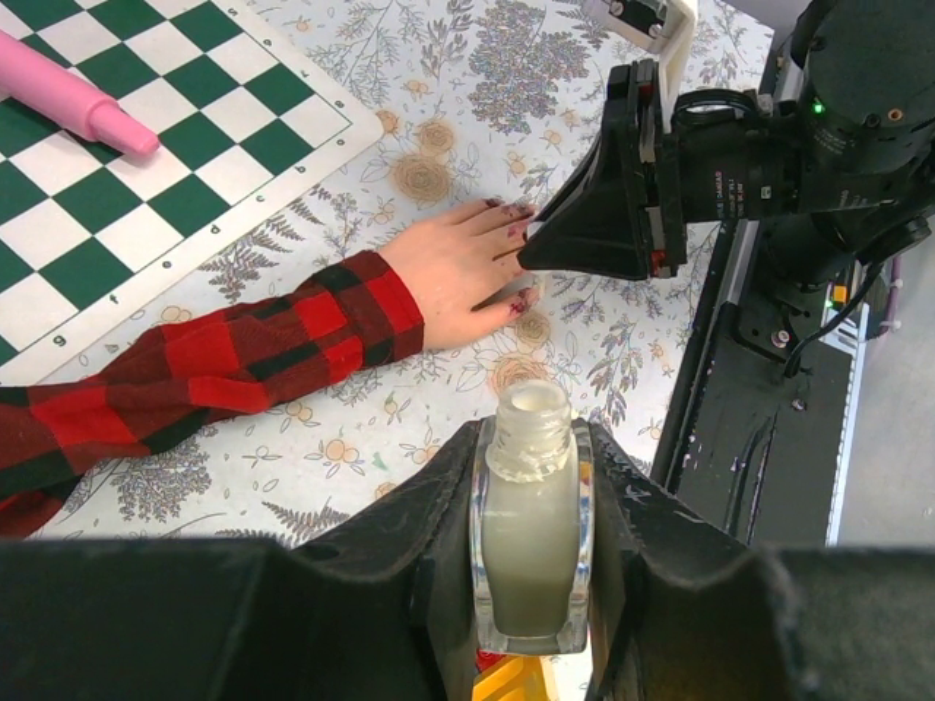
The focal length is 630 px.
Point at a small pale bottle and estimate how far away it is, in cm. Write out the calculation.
Position in the image: (533, 451)
Endpoints: (531, 381), (531, 653)
Span in the image = 653 − 381 = 272 px
Actual span ≈ 4.8 cm
Depth = focal length × actual span / span in the image = 630 × 4.8 / 272 = 11.1 cm
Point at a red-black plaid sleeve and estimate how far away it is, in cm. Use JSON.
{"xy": [13, 438], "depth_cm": 29.3}
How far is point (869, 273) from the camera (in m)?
0.458
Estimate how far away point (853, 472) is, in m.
0.482
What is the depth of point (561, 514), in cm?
10.3
